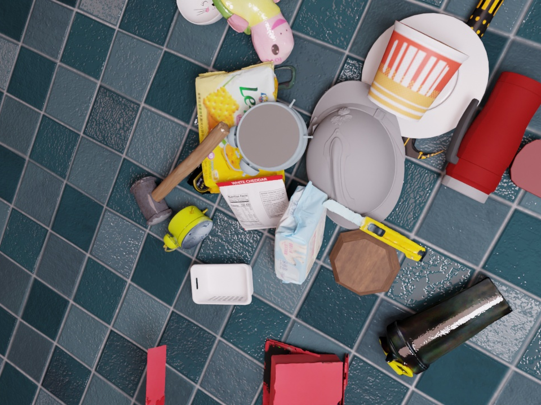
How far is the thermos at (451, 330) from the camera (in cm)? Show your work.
Edge pixels: (386, 361), (496, 286)
True size across the view ~ 22.7 cm
Apparent size = sqrt((496 - 386)**2 + (361 - 286)**2) = 133 px
Focal length ~ 520 px
Depth = focal length * true size / apparent size = 520 * 22.7 / 133 = 88.8 cm
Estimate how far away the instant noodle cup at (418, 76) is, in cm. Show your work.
Edge pixels: (432, 37), (394, 114)
True size across the view ~ 13.7 cm
Apparent size = sqrt((432 - 394)**2 + (114 - 37)**2) = 86 px
Depth = focal length * true size / apparent size = 520 * 13.7 / 86 = 82.8 cm
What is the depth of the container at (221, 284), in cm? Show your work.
Edge pixels: (191, 285), (253, 285)
True size across the view ~ 12.5 cm
Apparent size = 253 - 191 = 62 px
Depth = focal length * true size / apparent size = 520 * 12.5 / 62 = 104.8 cm
